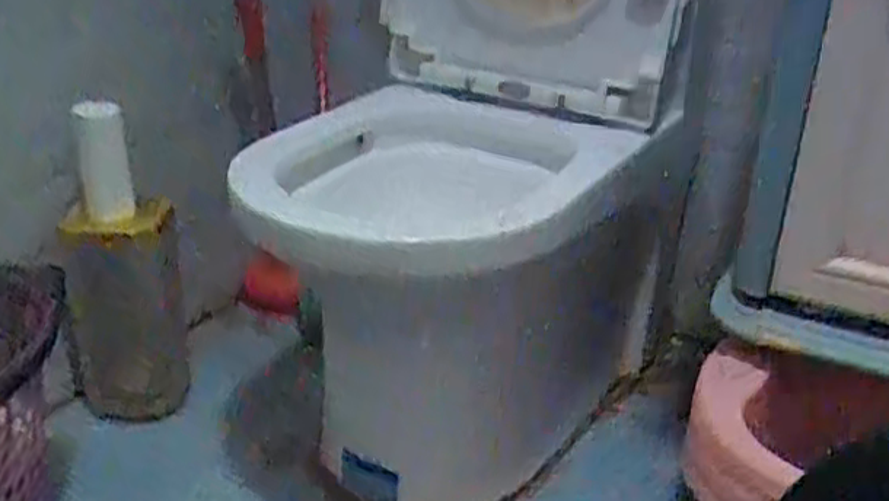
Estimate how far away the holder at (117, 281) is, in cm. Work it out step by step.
Endpoints: (105, 100), (135, 421)
True size: about 39.3 cm
Size in pixels = sqrt((135 - 105)^2 + (421 - 100)^2) = 322 px
Focal length: about 890 px
Depth = focal length * true size / size in pixels = 890 * 39.3 / 322 = 108.6 cm
